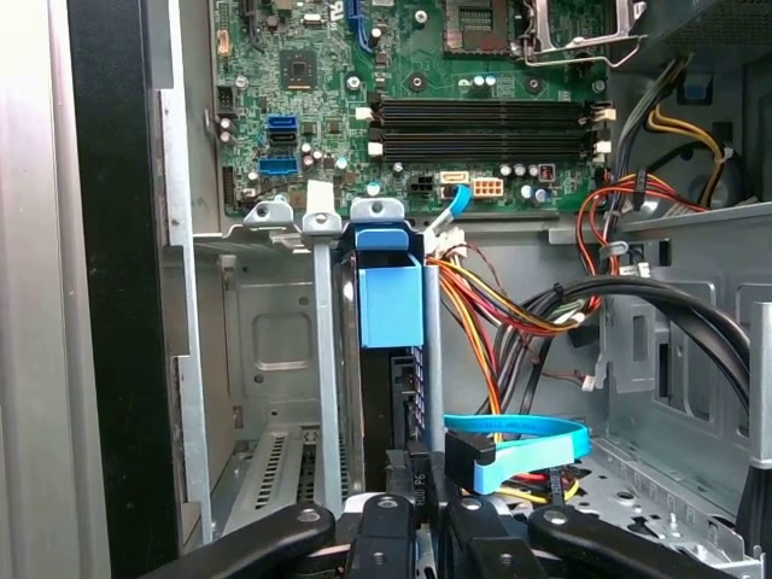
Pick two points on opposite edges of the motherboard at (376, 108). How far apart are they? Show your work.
Actual span ≈ 24.1 cm
Edge pixels: (216, 108), (607, 108)
Apparent span = 607 - 216 = 391 px
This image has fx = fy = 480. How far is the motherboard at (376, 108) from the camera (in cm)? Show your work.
Distance from the camera = focal length × actual span / apparent span = 480 × 24.1 / 391 = 29.6 cm
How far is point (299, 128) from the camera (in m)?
0.290
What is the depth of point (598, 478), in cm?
26.1
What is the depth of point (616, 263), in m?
0.295
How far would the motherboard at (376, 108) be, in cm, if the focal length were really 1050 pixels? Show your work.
Distance from the camera = focal length × actual span / apparent span = 1050 × 24.1 / 391 = 64.7 cm
